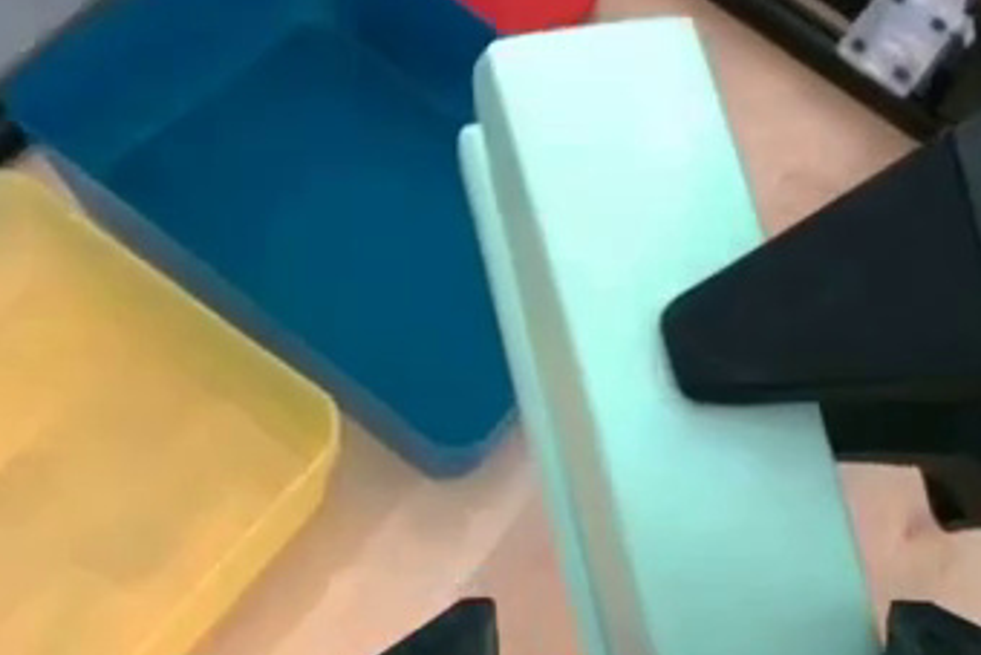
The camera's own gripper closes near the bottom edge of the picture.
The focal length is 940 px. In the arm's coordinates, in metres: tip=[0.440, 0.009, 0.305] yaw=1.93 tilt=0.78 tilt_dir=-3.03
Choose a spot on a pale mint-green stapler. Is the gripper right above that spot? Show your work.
Pale mint-green stapler: pixel (725, 618)
Spot straight below the gripper: (682, 628)
Gap right in the picture ~ 0.004 m
Gap up in the picture ~ 0.000 m
Picture right, in the arm's axes = (cos(yaw), sin(yaw)) = (cos(1.93), sin(1.93)) = (-0.352, 0.936)
Picture up, in the arm's axes = (-sin(yaw), cos(yaw)) = (-0.936, -0.352)
Move = gap right * picture right + gap up * picture up = 0.004 * (-0.352, 0.936) + 0.000 * (-0.936, -0.352) = (-0.001, 0.004) m
Target = tip + move = (0.440, 0.009) + (-0.001, 0.004) = (0.439, 0.013) m
Distance to move = sqrt((-0.001)**2 + 0.004**2) = 0.004 m
Lined up (within 0.02 m)? 0.004 < 0.02, so yes
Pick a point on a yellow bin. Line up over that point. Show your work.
Yellow bin: pixel (1, 460)
Spot straight below the gripper: (682, 628)
Gap right in the picture ~ -0.198 m
Gap up in the picture ~ 0.132 m
Picture right, in the arm's axes = (cos(yaw), sin(yaw)) = (cos(1.93), sin(1.93)) = (-0.352, 0.936)
Picture up, in the arm's axes = (-sin(yaw), cos(yaw)) = (-0.936, -0.352)
Move = gap right * picture right + gap up * picture up = -0.198 * (-0.352, 0.936) + 0.132 * (-0.936, -0.352) = (-0.054, -0.232) m
Target = tip + move = (0.440, 0.009) + (-0.054, -0.232) = (0.386, -0.223) m
Distance to move = sqrt((-0.054)**2 + (-0.232)**2) = 0.238 m
Lined up before the move (within 0.02 m)? 0.238 >= 0.02, so no
